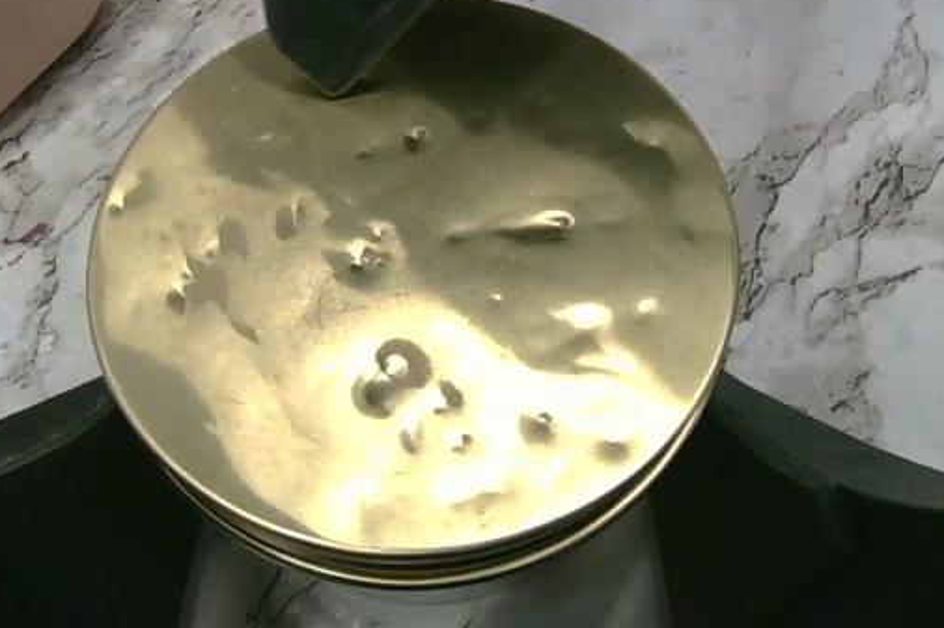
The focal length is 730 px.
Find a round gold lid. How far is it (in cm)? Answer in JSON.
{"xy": [413, 293], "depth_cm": 8.7}
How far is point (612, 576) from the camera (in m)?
0.13
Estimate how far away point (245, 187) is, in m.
0.09
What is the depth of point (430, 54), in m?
0.10
